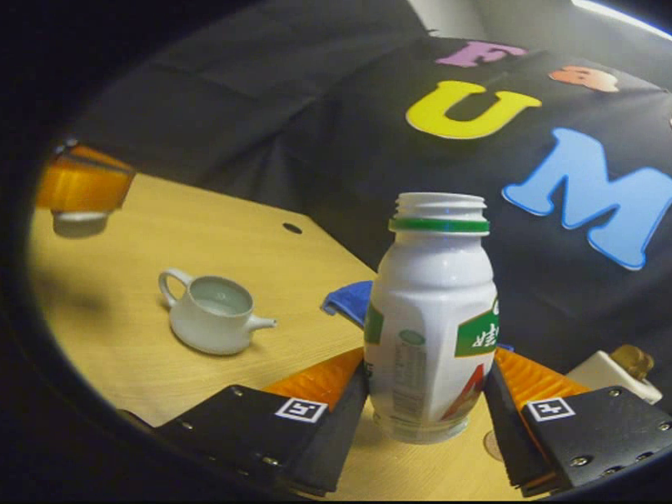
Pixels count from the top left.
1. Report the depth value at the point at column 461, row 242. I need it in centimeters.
Roughly 8.5 cm from the viewpoint.
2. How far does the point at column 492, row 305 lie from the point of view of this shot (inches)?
I'd say 3.3 in.
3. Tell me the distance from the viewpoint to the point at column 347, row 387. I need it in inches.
It's about 3.8 in away.
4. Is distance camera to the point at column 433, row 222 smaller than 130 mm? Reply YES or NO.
YES.
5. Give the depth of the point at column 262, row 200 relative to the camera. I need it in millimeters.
Its depth is about 748 mm.
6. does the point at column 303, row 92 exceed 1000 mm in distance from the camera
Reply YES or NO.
NO.
